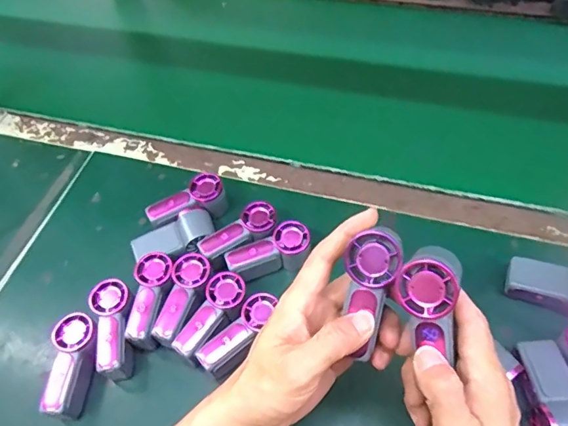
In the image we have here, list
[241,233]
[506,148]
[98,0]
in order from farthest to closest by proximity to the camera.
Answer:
[98,0] > [506,148] > [241,233]

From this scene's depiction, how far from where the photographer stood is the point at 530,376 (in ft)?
1.417

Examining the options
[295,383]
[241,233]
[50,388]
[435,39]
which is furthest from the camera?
[435,39]

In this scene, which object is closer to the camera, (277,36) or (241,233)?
(241,233)

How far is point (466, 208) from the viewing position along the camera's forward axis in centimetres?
56.6

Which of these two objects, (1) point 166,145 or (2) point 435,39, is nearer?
(1) point 166,145

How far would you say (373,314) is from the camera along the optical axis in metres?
0.330

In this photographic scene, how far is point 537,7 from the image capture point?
787mm

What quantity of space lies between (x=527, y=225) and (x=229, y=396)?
1.323 ft

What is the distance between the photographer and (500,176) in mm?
646

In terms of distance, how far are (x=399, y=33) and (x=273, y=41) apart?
236 mm

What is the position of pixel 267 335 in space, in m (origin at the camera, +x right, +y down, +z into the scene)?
(-0.012, 0.085, 0.331)

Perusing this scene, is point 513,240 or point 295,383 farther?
point 513,240

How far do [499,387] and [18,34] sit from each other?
99.7 centimetres

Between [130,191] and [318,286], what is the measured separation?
1.186ft

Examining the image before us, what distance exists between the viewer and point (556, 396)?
0.415m

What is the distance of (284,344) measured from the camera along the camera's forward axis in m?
0.327

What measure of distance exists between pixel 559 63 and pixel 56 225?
0.834m

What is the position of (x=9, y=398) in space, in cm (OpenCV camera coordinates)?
(-28.6, 19.4, 49.7)

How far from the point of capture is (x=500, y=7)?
80.2 cm

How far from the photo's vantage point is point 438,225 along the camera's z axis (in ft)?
1.827

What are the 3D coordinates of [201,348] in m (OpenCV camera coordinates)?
(-0.080, 0.131, 0.458)

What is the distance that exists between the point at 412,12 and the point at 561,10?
236 mm
